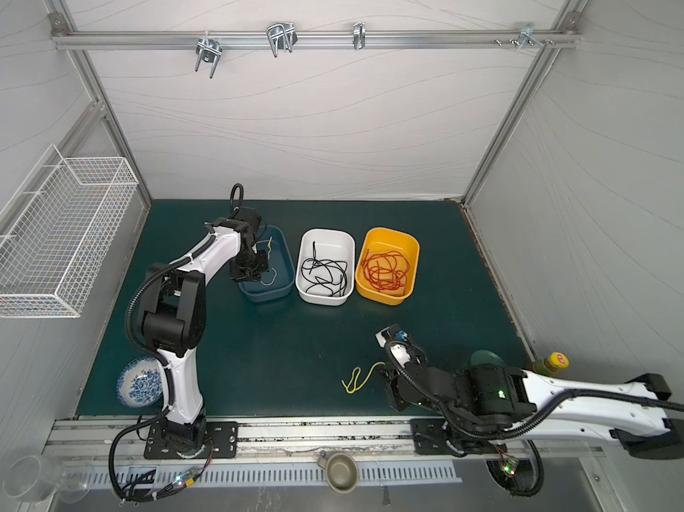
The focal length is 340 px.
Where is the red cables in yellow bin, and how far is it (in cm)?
(387, 270), 104.4 cm
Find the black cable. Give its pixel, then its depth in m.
(330, 276), 1.029 m
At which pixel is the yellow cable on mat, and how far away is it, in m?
(362, 368), 0.699 m
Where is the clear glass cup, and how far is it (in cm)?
(71, 482), 68.0 cm
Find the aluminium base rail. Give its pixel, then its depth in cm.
(365, 437), 76.3 cm
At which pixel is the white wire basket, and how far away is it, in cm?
(42, 262), 68.0 cm
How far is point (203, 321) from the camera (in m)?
0.554
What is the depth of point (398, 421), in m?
0.786
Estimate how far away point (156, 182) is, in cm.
120.3
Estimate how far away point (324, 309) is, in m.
0.966
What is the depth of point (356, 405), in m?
0.800
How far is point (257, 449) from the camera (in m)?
0.737
